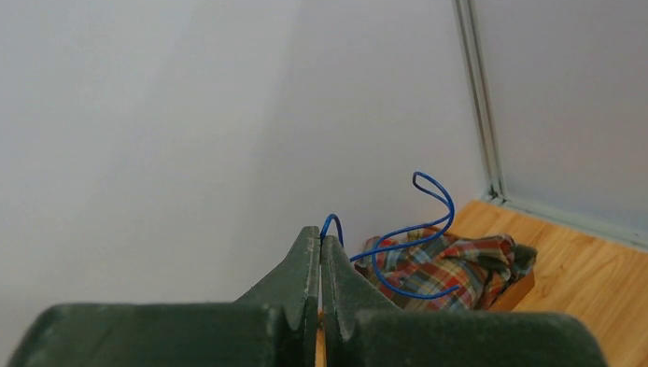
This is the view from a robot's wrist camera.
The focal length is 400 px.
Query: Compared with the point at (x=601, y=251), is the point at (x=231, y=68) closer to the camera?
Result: yes
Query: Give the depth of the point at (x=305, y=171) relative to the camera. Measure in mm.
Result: 709 mm, roughly.
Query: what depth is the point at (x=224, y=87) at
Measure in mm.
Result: I'd estimate 597 mm.
